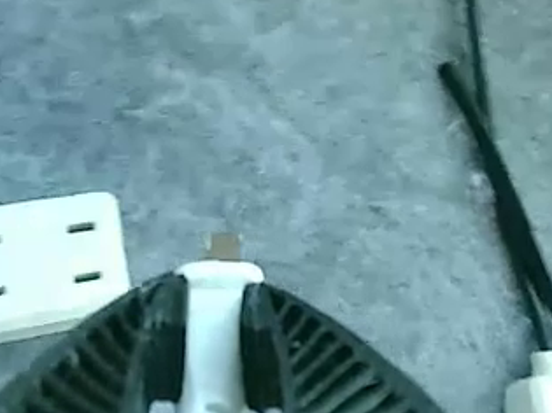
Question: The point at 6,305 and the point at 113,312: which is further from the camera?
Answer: point at 6,305

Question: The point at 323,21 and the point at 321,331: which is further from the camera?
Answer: point at 323,21

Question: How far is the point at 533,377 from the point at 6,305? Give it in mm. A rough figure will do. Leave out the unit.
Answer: 137

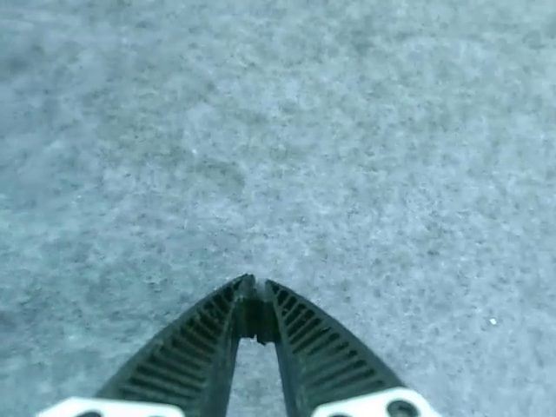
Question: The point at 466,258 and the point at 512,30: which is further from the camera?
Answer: point at 512,30

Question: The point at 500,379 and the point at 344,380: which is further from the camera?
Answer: point at 500,379

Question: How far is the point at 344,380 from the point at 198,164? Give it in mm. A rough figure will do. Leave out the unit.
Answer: 96

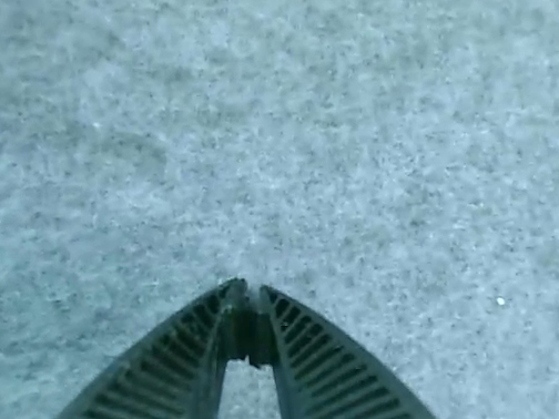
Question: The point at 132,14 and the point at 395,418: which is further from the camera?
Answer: point at 132,14

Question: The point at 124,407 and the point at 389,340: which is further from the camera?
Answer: point at 389,340

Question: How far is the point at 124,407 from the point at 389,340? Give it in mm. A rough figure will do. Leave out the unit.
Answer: 81

